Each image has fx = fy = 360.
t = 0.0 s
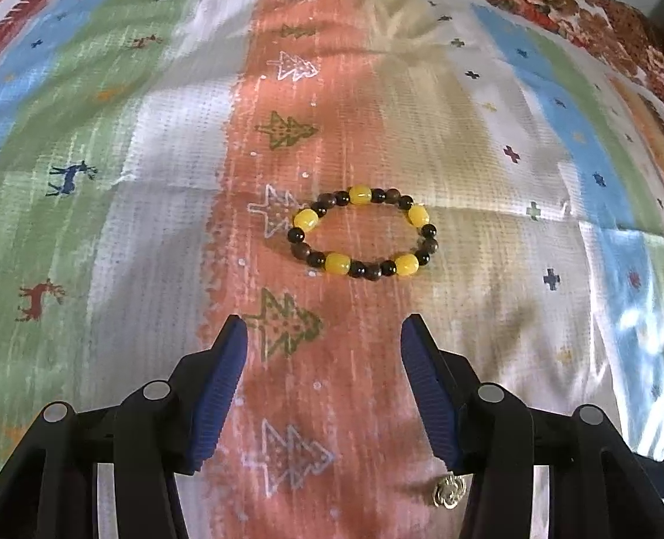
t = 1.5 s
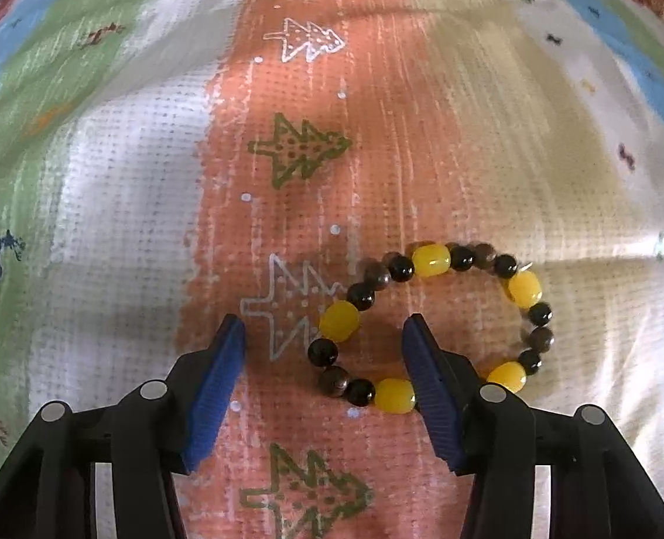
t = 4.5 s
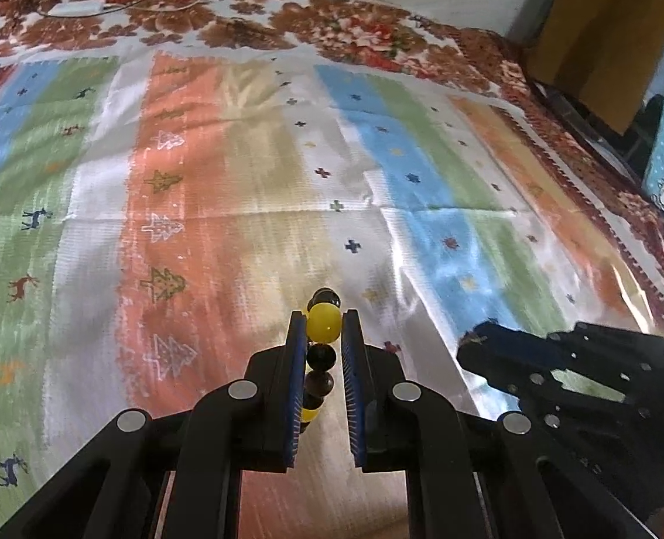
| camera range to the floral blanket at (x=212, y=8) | 651 millimeters |
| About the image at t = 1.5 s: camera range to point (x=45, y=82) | 146 millimeters |
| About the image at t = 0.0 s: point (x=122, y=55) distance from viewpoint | 231 millimeters |
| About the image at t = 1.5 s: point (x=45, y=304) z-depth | 109 millimeters |
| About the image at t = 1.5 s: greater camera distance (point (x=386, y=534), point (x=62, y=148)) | Point (x=62, y=148) |
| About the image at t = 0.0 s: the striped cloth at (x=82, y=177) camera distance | 184 millimeters |
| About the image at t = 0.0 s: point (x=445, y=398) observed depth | 80 millimeters |
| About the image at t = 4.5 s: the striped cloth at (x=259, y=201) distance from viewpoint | 381 millimeters |
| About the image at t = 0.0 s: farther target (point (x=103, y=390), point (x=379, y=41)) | Point (x=379, y=41) |
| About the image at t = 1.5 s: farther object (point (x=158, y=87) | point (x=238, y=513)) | Point (x=158, y=87) |
